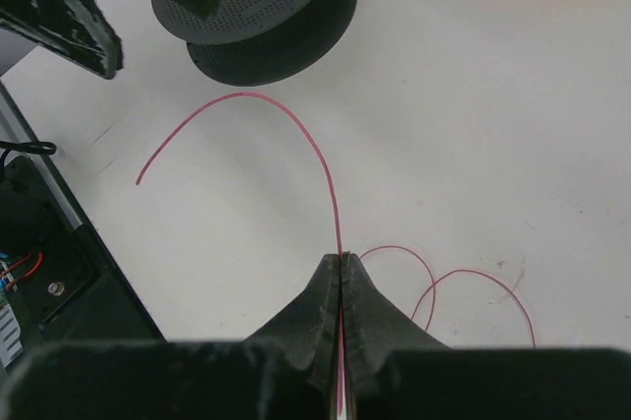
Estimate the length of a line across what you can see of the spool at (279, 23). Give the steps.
Actual size: about 18.2 cm
Edges: (161, 23), (349, 23)
Size in pixels = 349 - 161 = 188 px
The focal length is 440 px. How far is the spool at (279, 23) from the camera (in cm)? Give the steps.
Depth = focal length * actual size / size in pixels = 440 * 18.2 / 188 = 42.6 cm
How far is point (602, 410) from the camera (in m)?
0.028
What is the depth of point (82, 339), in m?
0.383
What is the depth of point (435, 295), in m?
0.322
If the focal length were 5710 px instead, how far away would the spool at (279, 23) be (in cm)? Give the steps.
Depth = focal length * actual size / size in pixels = 5710 * 18.2 / 188 = 552.8 cm
